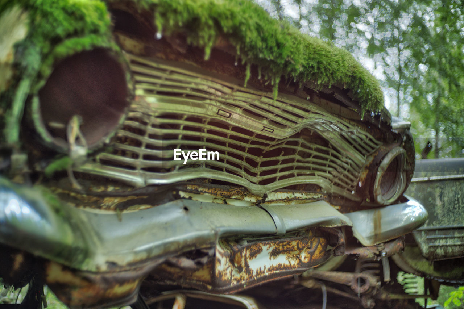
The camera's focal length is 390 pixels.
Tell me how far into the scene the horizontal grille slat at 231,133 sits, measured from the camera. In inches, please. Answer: 35.8 in
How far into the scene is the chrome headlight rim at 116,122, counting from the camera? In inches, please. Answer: 29.4 in
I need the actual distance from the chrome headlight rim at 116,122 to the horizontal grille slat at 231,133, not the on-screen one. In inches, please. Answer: 11.0 in
